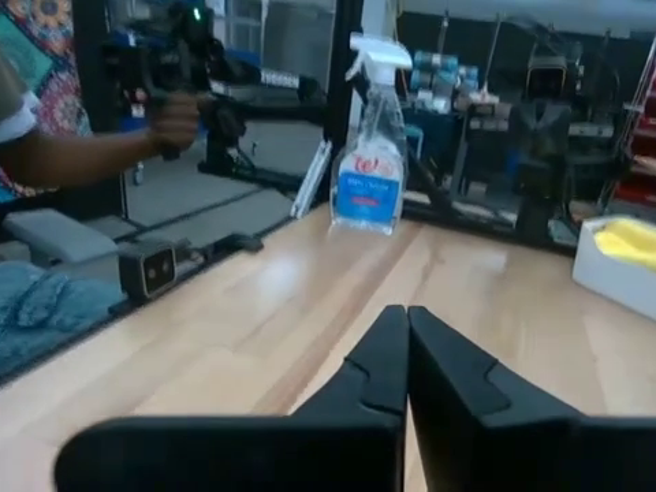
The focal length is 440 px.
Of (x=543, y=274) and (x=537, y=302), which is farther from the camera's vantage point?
(x=543, y=274)

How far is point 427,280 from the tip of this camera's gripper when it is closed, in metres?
0.440

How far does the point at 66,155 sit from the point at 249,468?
88.0 centimetres

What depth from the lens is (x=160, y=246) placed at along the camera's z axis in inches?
17.00

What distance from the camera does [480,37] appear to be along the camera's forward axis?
3373mm

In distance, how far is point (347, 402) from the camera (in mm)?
61

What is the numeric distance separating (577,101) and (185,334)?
514 mm

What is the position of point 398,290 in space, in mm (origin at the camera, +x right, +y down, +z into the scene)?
(82, 51, 505)

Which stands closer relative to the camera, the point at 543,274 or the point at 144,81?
the point at 543,274

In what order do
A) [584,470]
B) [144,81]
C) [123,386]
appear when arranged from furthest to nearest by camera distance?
[144,81], [123,386], [584,470]

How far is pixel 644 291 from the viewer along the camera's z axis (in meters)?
0.495

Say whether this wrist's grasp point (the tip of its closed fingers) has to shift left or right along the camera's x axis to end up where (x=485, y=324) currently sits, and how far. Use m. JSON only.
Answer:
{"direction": "right", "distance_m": 0.147}

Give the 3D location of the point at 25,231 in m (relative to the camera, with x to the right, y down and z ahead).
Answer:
(-0.580, -0.028, 0.897)

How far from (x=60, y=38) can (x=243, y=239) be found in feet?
6.346

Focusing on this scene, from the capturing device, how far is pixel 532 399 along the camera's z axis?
2.39 inches

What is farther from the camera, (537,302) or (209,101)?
(209,101)

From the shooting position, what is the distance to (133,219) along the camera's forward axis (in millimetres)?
2897

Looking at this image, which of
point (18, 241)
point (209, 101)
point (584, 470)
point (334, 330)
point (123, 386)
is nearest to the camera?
point (584, 470)

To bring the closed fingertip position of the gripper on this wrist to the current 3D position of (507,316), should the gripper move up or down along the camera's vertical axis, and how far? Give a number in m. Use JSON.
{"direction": "down", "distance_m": 0.059}

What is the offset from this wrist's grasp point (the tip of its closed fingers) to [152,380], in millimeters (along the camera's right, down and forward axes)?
(-148, 80, 226)

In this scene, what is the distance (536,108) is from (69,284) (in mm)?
751

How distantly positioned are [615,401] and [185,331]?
14.74 inches

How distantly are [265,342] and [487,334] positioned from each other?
21.9 centimetres

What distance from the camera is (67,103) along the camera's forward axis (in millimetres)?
2076

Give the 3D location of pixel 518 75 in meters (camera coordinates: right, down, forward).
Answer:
(0.246, -0.220, 0.550)

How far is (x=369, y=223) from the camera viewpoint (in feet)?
2.196

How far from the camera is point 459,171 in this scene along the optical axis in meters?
2.731
